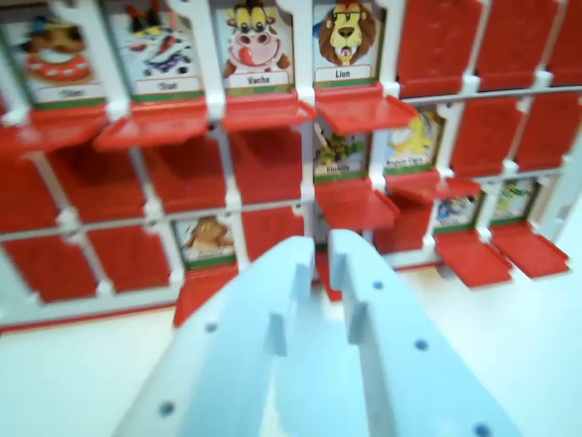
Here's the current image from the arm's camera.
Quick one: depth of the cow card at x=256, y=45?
10.5 cm.
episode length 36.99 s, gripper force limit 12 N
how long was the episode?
36.99 s
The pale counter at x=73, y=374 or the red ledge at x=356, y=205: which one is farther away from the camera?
The pale counter.
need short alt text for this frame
Gripper over a flip-door animal card game
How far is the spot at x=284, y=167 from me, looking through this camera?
About 12.5 cm.
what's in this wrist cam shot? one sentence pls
A red and white plastic game board with flip-down doors, some open to show cartoon animal cards, sits on a pale surface with the gripper's fingers blurred in front.
